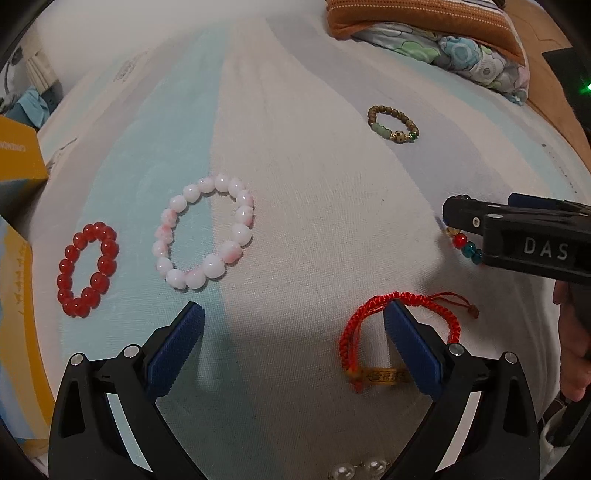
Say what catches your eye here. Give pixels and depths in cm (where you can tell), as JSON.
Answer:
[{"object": "white-pink bead bracelet", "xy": [205, 231]}, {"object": "red woven cord bracelet", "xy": [452, 321]}, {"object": "pale striped bedsheet", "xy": [296, 110], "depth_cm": 20.7}, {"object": "red bead bracelet", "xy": [88, 269]}]

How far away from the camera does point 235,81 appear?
0.903 feet

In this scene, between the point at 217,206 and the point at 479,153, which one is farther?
the point at 479,153

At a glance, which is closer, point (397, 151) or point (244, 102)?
point (397, 151)

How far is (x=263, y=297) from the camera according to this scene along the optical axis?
0.114 metres

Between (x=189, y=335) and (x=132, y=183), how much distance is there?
155 mm

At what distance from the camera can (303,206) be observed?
141mm

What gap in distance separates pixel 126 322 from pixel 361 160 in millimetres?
202

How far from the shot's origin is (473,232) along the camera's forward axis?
9.6 cm

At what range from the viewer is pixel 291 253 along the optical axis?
0.412 ft

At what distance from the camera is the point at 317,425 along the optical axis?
0.082 m

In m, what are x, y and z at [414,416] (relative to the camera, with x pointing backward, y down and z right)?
(-0.080, 0.091, 0.063)

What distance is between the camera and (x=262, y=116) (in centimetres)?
20.3

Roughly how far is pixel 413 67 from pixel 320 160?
506 mm

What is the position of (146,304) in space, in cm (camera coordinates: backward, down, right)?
(-11.1, 3.6, -8.8)

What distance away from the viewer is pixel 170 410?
0.273 feet

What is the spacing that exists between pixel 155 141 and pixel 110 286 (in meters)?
0.164

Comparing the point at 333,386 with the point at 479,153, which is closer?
the point at 333,386
